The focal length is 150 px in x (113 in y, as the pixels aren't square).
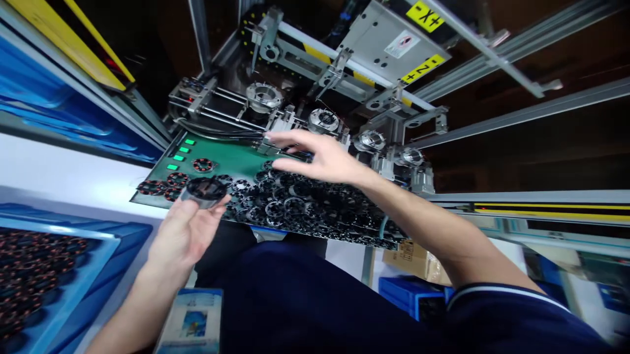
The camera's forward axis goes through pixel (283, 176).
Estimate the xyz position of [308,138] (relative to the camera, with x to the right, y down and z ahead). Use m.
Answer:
(0.037, -0.076, 0.233)

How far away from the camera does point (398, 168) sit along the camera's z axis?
2.442ft

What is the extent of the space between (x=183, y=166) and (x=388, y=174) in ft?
1.997

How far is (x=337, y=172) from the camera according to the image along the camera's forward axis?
0.230 m

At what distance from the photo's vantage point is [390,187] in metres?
0.234

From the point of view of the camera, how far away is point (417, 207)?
23.7 centimetres

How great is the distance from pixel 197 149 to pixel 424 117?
0.736 metres

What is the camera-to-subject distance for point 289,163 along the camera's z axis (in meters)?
0.234

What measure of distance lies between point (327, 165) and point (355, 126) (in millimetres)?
753

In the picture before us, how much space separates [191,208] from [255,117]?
0.422m

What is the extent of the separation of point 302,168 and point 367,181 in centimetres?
10.2

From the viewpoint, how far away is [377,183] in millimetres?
233

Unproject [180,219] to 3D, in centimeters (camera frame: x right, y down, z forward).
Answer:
(-12.4, 6.8, 18.5)

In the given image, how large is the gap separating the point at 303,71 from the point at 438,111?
1.409 feet

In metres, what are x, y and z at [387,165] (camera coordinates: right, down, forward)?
(0.325, -0.047, 0.484)

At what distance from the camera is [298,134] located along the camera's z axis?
0.238 m

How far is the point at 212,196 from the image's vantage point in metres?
0.192

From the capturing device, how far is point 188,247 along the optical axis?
0.218 m
